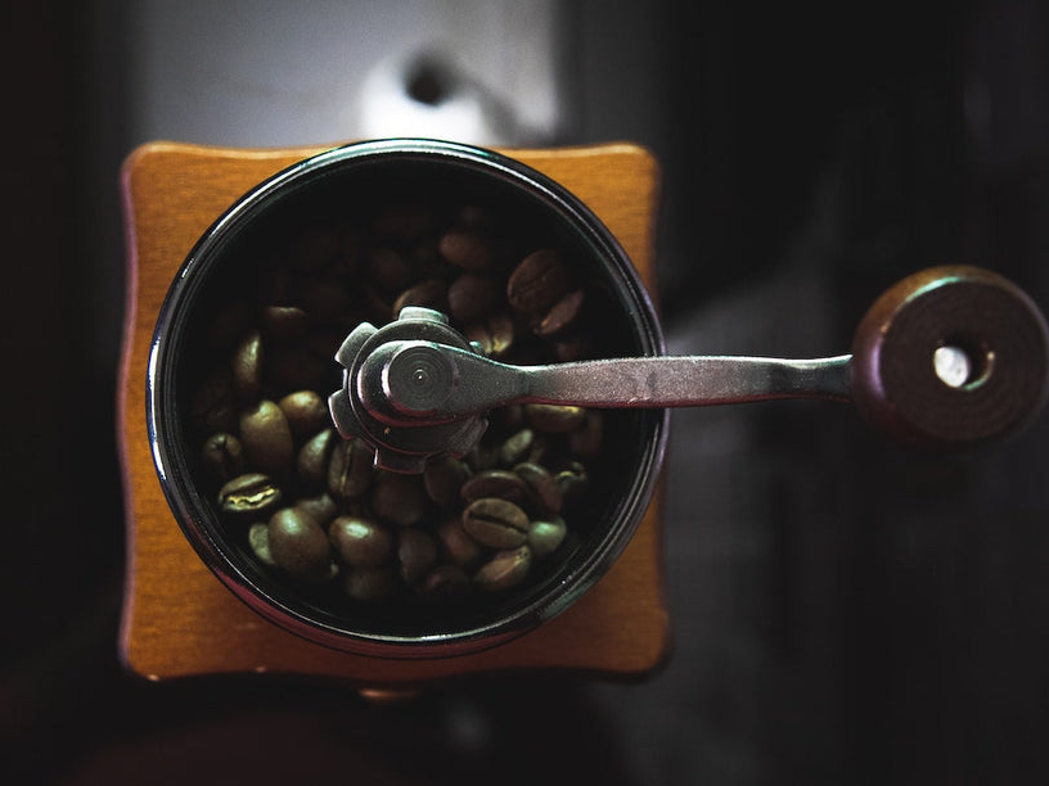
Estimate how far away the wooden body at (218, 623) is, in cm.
32.1
